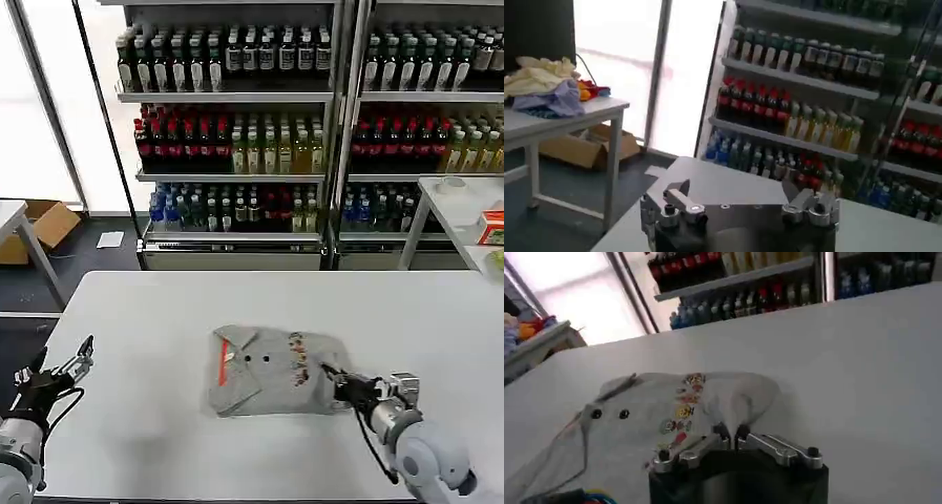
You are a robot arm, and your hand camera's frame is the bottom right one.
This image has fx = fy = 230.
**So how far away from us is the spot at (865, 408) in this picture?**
The camera is 22.8cm from the spot at (865, 408).

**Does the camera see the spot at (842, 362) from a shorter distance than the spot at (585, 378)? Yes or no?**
yes

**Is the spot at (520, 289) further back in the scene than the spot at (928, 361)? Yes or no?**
yes

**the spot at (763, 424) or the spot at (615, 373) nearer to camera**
The nearer one is the spot at (763, 424).

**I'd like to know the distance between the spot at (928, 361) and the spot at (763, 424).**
It comes to 20.1cm.

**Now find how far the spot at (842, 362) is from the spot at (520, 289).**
That's roughly 326.7cm.

